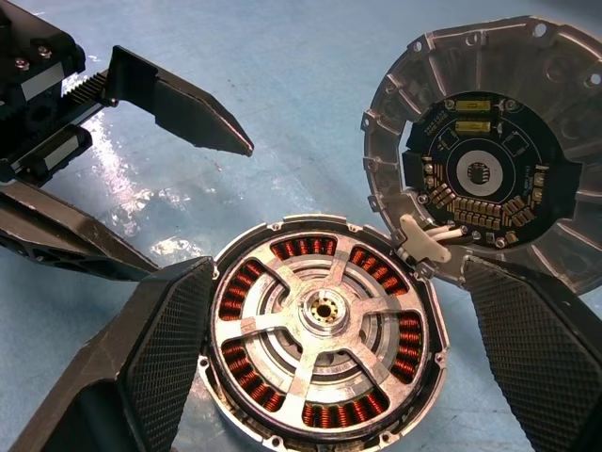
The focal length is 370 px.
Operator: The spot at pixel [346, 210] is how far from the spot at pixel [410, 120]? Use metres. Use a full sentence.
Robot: distance from the spot at pixel [410, 120] to the spot at pixel [346, 210] is roughly 0.097 meters
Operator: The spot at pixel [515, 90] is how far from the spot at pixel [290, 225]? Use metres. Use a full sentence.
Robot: distance from the spot at pixel [290, 225] to the spot at pixel [515, 90] is roughly 0.102 meters
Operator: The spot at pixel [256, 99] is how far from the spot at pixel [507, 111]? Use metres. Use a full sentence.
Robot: distance from the spot at pixel [507, 111] to the spot at pixel [256, 99] is roughly 0.211 meters
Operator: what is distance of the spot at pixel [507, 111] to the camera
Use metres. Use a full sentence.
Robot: Seen from the camera, the spot at pixel [507, 111] lies at a depth of 0.113 meters.
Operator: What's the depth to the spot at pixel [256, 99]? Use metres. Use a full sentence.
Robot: The distance from the camera to the spot at pixel [256, 99] is 0.289 meters.
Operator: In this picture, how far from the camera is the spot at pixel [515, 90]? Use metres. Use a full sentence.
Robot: The depth of the spot at pixel [515, 90] is 0.106 meters.
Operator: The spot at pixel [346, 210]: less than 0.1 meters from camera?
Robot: Nope
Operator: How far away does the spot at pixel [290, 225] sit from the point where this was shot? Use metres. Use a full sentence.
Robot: The estimated depth of the spot at pixel [290, 225] from the camera is 0.174 meters.
